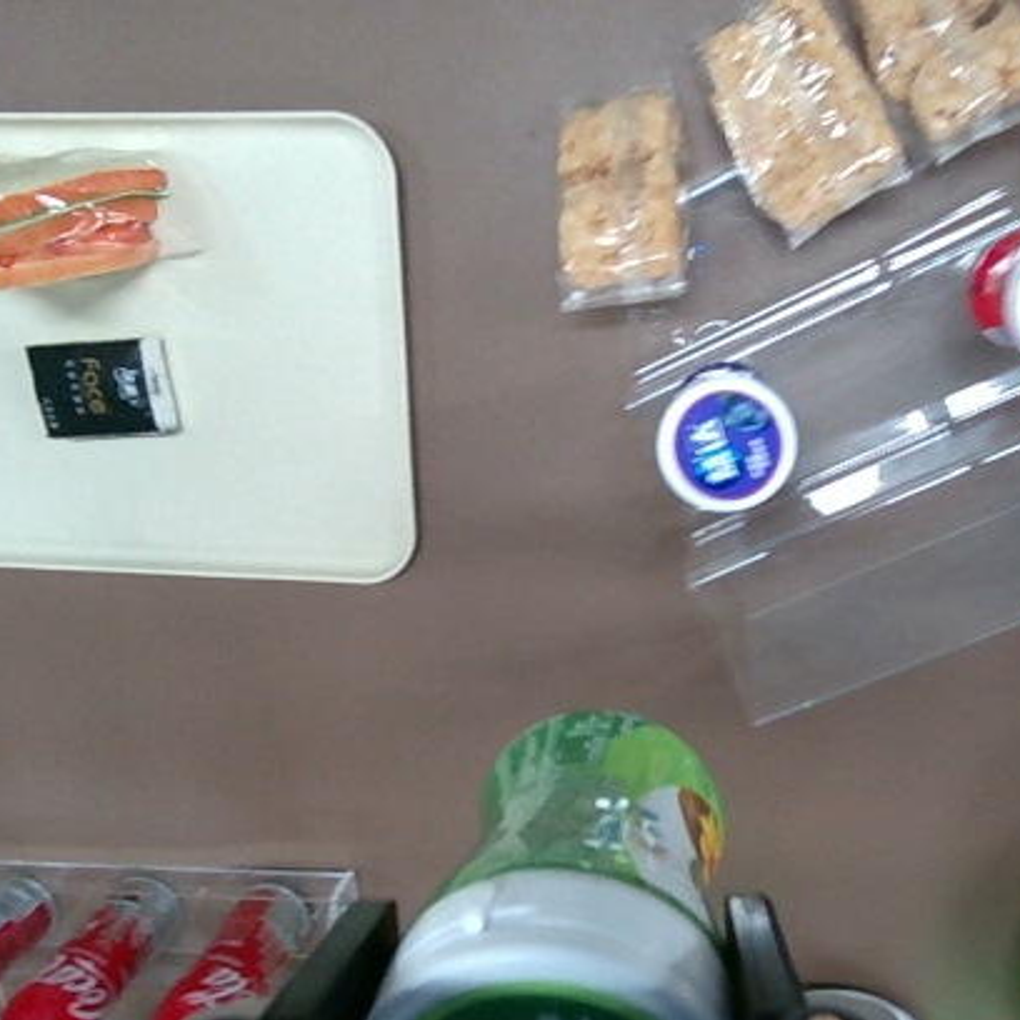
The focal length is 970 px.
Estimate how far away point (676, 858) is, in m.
0.155
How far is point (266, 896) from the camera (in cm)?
67.9
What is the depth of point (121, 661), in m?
0.645
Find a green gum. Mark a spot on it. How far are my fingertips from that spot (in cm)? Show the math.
Where the fingertips would meet: pixel (565, 932), depth ≈ 15.5 cm
Green gum: pixel (578, 966), depth ≈ 12.0 cm
Ahead = object depth - fingertip depth = 12.0 - 15.5 = -3.5 cm
Right of the fingertips ≈ 0.4 cm
Down from the fingertips ≈ -0.8 cm
Total distance = √(ahead² + right² + down²) = √((-3.5)² + 0.4² + (-0.8)²) = 3.6 cm
